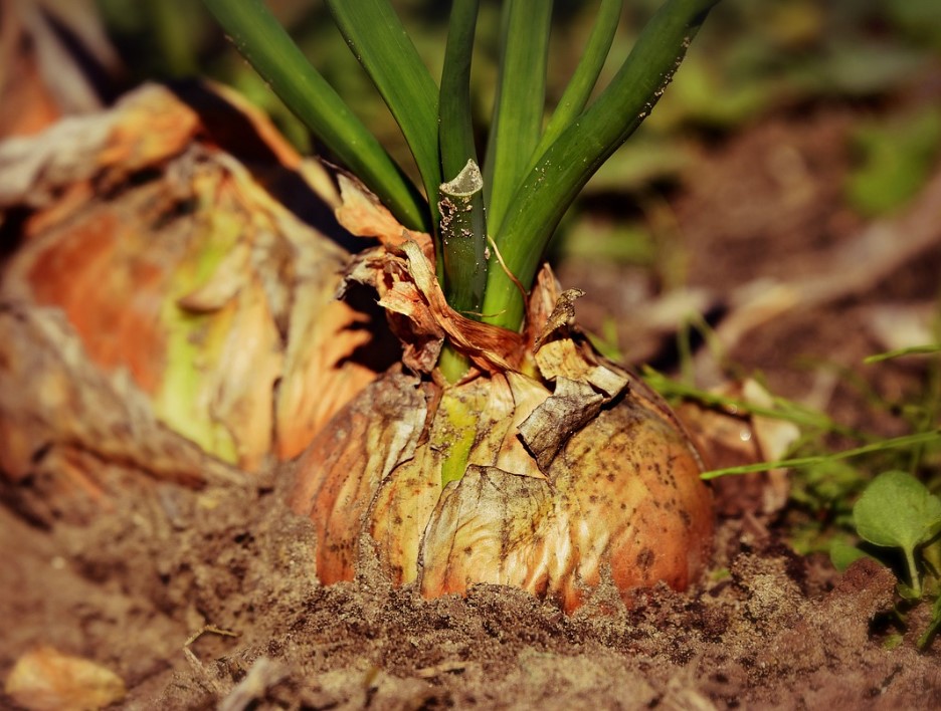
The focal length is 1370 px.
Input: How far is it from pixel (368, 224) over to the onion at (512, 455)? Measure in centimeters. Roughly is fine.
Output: approx 6 centimeters
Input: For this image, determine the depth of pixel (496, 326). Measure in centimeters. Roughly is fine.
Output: I'd estimate 28 centimeters.
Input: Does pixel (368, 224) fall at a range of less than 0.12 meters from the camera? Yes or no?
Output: No
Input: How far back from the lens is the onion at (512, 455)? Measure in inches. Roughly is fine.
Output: That's 11 inches.
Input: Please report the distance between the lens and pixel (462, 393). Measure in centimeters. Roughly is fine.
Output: 29 centimeters or so.
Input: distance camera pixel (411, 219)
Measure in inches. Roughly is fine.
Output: About 12 inches.
